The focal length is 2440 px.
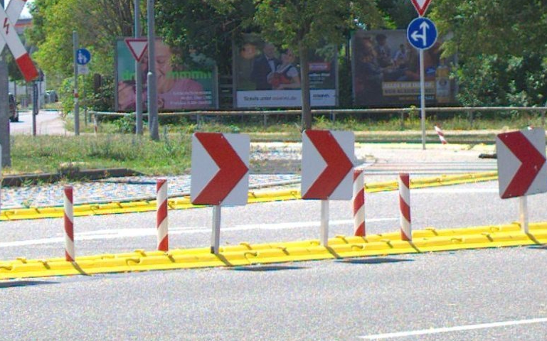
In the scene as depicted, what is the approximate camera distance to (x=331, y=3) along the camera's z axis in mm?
71178

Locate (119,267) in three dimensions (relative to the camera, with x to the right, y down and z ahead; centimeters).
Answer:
(-103, 64, 1636)

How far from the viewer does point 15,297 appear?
15109mm

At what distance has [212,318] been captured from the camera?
13.9 metres

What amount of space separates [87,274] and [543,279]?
9.96 ft

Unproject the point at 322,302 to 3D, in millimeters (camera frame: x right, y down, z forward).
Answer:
(295, 788, 14730)

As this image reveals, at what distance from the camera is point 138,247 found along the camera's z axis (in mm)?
18499

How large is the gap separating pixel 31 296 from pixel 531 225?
23.2ft

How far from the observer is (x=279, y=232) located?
66.0 feet

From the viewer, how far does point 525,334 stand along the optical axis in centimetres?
1307

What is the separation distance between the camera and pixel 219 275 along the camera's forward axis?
1689 centimetres

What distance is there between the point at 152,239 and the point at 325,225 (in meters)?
2.22

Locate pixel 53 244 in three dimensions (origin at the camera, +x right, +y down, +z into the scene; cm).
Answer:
(-172, 57, 1911)

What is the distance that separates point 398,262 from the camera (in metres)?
18.2

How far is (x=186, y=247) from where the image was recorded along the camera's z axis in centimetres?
1862
